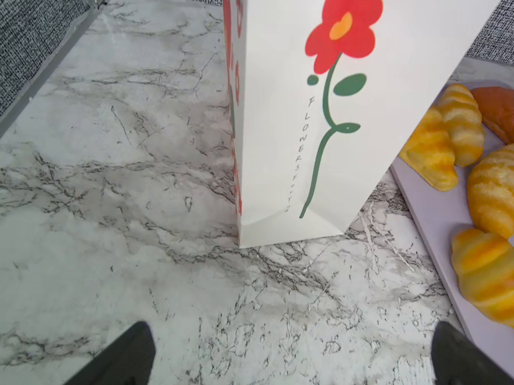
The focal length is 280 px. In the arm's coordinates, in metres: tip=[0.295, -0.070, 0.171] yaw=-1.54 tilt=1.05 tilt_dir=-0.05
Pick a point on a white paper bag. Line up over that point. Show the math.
White paper bag: at (360, 1)
Going straight down, the gripper lands at: (257, 361)
Offset right in the picture: about 0.021 m
Offset up in the picture: about 0.104 m
Picture right, in the arm's axes = (cos(yaw), sin(yaw)) = (cos(-1.54), sin(-1.54)) = (0.031, -1.000)
Picture up, in the arm's axes = (-sin(yaw), cos(yaw)) = (1.000, 0.031)
Move = offset right * picture right + offset up * picture up = 0.021 * (0.031, -1.000) + 0.104 * (1.000, 0.031) = (0.105, -0.018) m
New position = tip + move = (0.295, -0.070) + (0.105, -0.018) = (0.400, -0.088) m
Distance to move = sqrt(0.105^2 + (-0.018)^2) = 0.107 m
Lined up already (within 0.02 m)? 0.107 >= 0.02, so no
